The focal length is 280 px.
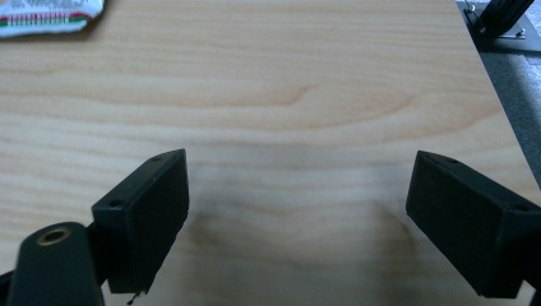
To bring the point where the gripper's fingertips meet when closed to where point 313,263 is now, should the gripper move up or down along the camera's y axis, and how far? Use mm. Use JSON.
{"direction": "down", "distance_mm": 33}

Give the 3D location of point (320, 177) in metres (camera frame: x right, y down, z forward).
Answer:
(0.021, 0.010, 0.115)

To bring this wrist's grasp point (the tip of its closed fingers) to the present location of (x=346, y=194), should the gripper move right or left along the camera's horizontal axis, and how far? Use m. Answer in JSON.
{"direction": "right", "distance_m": 0.022}

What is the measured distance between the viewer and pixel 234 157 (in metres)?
0.120

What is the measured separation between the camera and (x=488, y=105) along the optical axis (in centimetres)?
13.4

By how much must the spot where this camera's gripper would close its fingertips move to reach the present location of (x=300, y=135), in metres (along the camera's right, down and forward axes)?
(0.005, -0.014, 0.013)

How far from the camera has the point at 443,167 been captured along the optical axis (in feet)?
0.253

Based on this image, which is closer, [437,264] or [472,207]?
[472,207]

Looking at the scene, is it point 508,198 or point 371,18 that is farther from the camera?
point 371,18

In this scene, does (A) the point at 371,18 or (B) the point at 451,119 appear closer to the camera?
(B) the point at 451,119

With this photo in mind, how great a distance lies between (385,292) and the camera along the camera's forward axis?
0.094 meters

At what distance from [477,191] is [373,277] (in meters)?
0.047

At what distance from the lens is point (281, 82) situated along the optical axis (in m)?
0.142

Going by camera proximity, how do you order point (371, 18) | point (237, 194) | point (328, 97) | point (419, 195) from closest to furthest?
point (419, 195), point (237, 194), point (328, 97), point (371, 18)

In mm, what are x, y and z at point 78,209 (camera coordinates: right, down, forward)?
(-75, 22, 108)

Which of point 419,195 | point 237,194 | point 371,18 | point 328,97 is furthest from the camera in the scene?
point 371,18

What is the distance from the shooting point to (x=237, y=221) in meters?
0.106

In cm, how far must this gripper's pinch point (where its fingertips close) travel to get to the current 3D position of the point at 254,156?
1.8

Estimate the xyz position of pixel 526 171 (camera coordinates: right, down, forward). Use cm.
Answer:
(10.8, 0.8, 11.6)

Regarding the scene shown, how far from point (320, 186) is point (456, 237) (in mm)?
50

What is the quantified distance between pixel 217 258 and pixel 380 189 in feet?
0.227

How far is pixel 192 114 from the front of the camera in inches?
5.18

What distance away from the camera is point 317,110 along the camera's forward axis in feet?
0.435

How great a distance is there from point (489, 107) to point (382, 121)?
0.179 ft

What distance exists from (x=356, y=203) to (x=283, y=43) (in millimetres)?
98

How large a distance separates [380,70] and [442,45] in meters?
0.044

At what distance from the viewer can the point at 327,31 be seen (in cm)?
16.2
